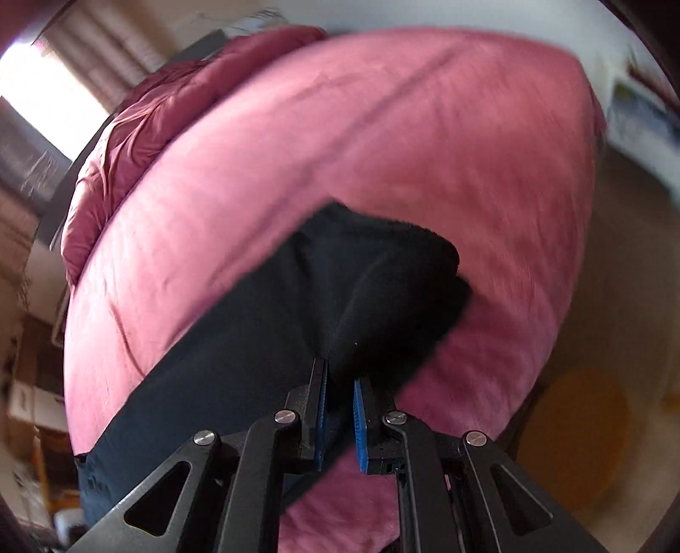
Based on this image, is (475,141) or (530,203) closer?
(530,203)

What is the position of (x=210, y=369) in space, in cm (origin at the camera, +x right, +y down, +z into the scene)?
(-10.5, 6.1, 19.3)

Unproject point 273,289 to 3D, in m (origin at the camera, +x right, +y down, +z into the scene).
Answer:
(-0.051, -0.005, 0.205)

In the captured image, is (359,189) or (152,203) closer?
(359,189)

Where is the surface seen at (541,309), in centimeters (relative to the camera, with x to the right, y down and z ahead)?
(13.5, 0.9, 13.5)

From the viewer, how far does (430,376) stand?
145 mm

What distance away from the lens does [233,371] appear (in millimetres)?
187

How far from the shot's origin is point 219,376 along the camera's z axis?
18.8 cm

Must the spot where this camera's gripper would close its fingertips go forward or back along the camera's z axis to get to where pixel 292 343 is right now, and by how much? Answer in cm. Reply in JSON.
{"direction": "forward", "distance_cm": 5.1}

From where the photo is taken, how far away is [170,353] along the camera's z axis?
0.717 ft

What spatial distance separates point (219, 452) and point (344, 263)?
14.3 cm

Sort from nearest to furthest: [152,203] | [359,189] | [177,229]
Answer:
[359,189], [177,229], [152,203]

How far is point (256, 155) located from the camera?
32.8 centimetres

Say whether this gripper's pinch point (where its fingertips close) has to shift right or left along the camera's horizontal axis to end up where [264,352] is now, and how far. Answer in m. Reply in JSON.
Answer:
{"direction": "left", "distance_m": 0.055}

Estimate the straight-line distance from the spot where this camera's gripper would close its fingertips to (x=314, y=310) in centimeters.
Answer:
6.2

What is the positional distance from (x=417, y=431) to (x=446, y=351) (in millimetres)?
89

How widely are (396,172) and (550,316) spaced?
17.9 centimetres

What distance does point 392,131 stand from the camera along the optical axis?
0.244 meters

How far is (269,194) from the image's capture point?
0.890 ft

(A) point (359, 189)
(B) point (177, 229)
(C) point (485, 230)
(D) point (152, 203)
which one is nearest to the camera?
(C) point (485, 230)

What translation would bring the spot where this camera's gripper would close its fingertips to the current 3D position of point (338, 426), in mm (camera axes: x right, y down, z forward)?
(0, 42, 15)

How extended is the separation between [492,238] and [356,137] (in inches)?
7.54

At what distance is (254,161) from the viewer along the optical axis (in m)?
0.320

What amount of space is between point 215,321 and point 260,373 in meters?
0.073

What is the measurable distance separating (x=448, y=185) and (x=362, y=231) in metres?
0.092

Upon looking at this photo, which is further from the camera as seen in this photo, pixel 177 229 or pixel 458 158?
pixel 177 229

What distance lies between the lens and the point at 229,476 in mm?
61
